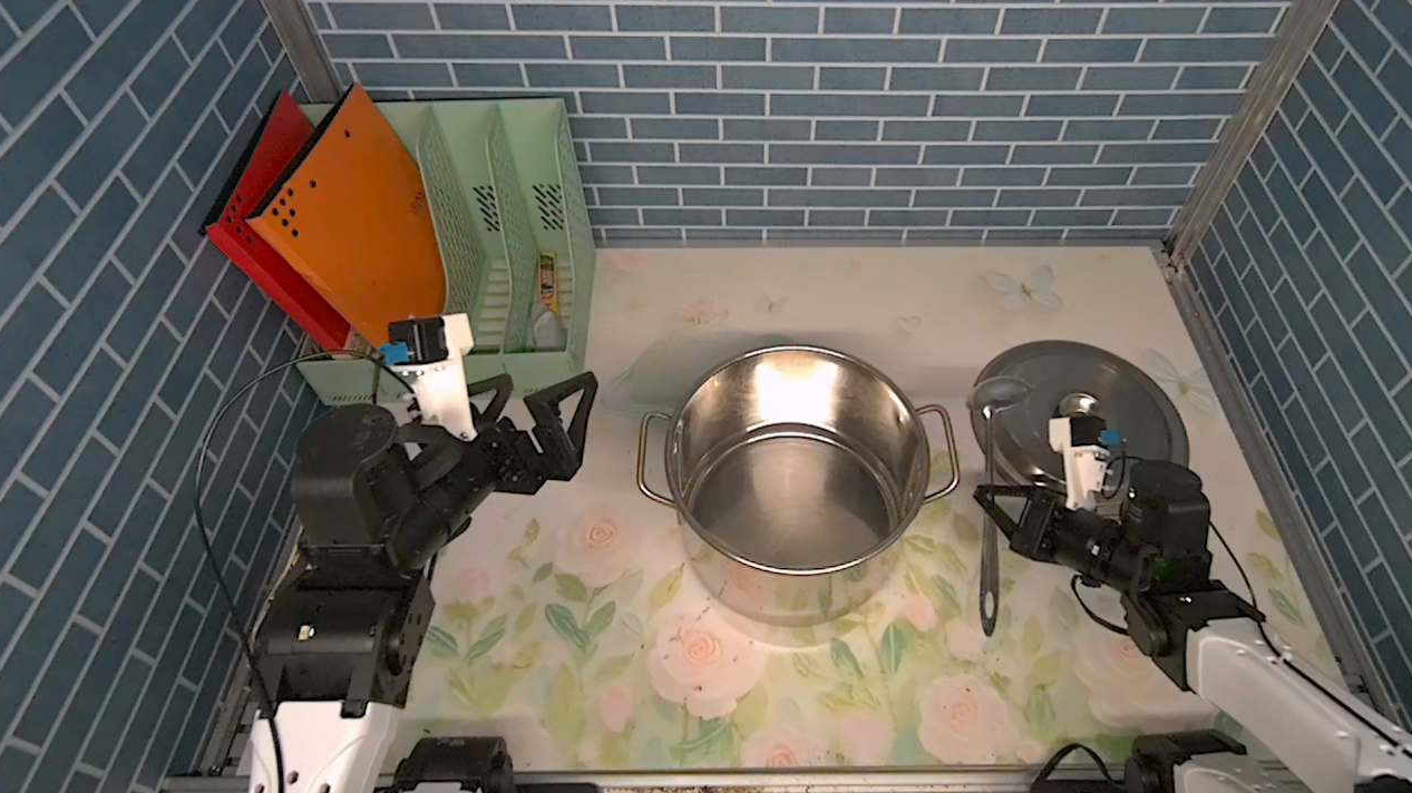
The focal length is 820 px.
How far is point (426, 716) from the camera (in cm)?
81.6
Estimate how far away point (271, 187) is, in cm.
84.9
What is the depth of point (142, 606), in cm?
74.4
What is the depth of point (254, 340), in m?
0.908
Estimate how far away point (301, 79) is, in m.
1.008
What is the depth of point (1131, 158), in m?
1.156
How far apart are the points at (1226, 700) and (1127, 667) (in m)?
0.284
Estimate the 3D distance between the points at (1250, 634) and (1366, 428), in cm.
44.2
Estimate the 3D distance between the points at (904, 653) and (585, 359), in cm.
53.9
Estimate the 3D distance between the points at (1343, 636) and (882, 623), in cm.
52.6
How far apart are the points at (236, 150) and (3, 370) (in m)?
0.354
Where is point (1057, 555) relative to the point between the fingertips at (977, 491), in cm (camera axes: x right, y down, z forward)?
5.0, 4.0, -9.1
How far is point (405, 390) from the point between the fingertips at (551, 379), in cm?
13.7
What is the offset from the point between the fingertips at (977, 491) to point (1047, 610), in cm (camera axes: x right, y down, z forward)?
8.2, 13.5, 2.9
